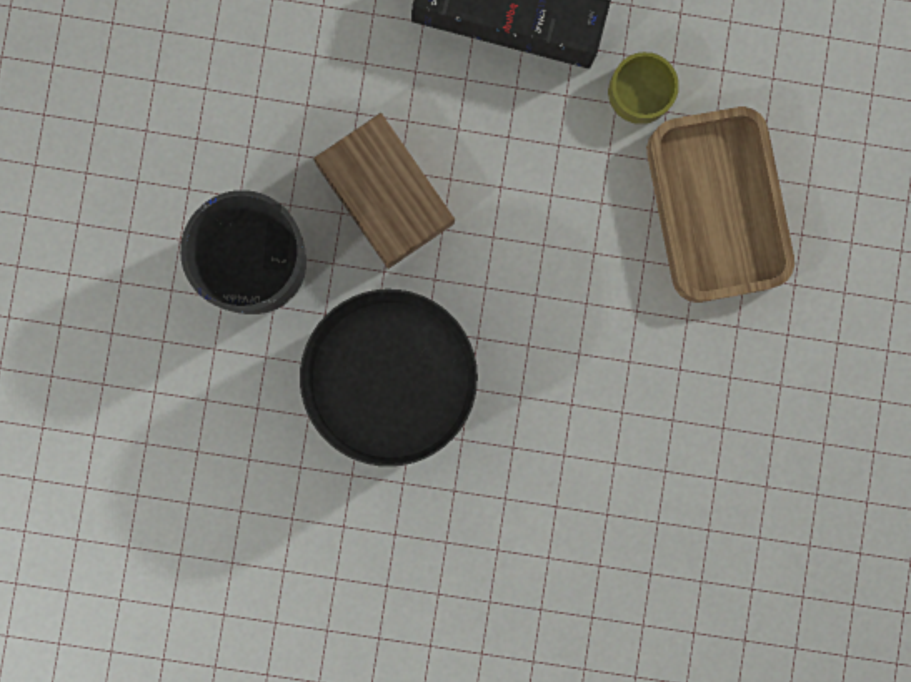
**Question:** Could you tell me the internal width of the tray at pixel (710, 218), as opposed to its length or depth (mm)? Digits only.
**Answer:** 62

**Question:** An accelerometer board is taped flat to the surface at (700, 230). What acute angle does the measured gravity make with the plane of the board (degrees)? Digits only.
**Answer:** 90

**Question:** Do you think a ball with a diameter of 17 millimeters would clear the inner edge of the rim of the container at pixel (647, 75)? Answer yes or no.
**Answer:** Yes.

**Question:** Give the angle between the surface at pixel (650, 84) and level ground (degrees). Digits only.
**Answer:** 0

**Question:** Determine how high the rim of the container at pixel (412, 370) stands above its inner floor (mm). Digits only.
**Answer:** 61

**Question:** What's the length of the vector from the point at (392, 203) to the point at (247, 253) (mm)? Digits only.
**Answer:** 96

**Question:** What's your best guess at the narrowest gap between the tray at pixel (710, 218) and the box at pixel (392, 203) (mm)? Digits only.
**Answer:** 127

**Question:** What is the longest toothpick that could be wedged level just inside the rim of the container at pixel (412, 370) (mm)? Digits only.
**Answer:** 98

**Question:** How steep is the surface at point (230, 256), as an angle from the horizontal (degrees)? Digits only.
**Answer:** 0

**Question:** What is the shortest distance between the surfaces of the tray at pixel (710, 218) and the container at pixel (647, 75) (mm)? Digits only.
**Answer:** 5

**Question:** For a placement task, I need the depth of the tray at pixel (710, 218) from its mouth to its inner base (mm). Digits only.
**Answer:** 11

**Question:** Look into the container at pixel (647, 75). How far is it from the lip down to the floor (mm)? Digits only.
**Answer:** 13

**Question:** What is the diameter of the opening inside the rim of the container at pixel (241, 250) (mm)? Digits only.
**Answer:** 63

